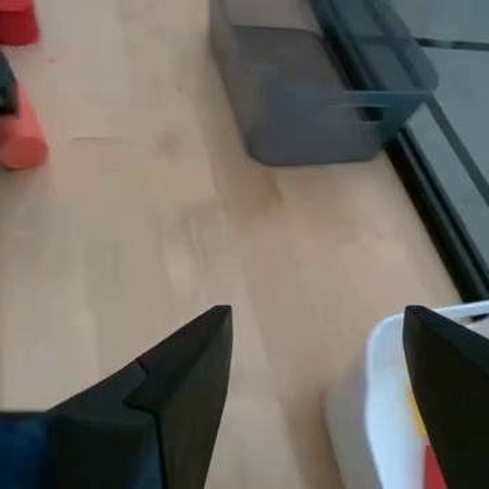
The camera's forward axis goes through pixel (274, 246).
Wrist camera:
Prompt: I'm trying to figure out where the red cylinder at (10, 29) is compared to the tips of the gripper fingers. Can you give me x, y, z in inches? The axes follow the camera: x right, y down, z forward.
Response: (-8.4, -7.2, 8.7)

